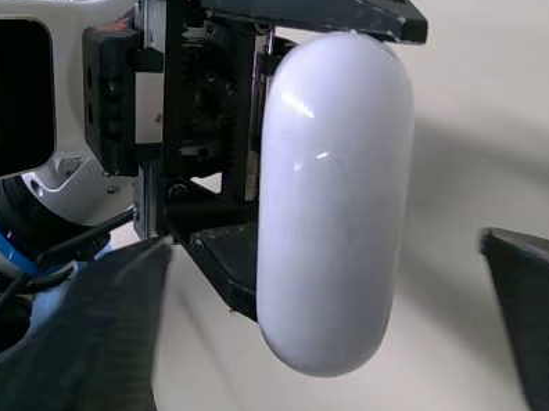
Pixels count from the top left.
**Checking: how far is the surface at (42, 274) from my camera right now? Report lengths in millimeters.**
Roughly 306 millimeters.

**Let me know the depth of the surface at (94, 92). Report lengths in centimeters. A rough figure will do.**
Roughly 15 centimeters.

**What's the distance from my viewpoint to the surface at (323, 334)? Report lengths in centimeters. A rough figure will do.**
Roughly 8 centimeters.

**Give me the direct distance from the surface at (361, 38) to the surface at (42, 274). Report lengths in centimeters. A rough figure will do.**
Roughly 27 centimeters.

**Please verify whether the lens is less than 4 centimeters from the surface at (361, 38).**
No.

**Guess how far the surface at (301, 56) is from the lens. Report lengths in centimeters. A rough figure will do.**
Roughly 8 centimeters.

